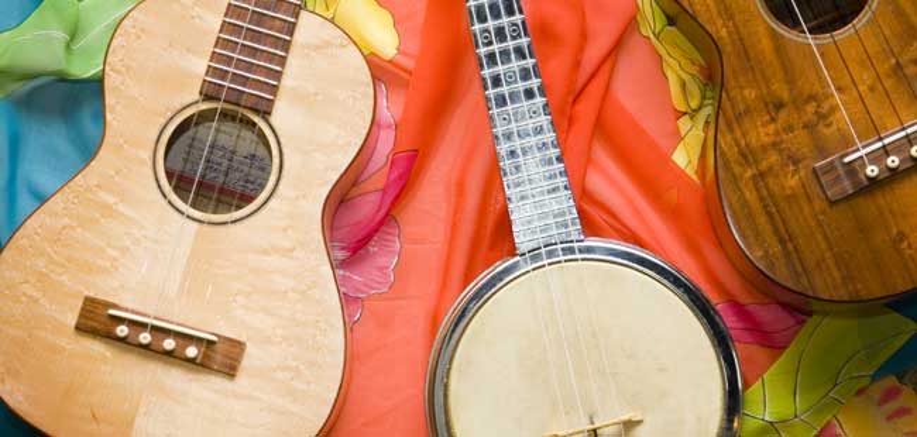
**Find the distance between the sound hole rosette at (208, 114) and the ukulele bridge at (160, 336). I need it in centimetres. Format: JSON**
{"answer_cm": 13.6}

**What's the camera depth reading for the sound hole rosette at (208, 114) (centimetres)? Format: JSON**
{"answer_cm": 87.9}

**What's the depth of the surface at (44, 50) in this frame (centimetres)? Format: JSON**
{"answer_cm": 94.6}

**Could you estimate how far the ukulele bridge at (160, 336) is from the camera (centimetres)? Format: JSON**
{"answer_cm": 83.4}

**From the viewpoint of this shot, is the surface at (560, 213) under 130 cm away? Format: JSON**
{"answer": true}

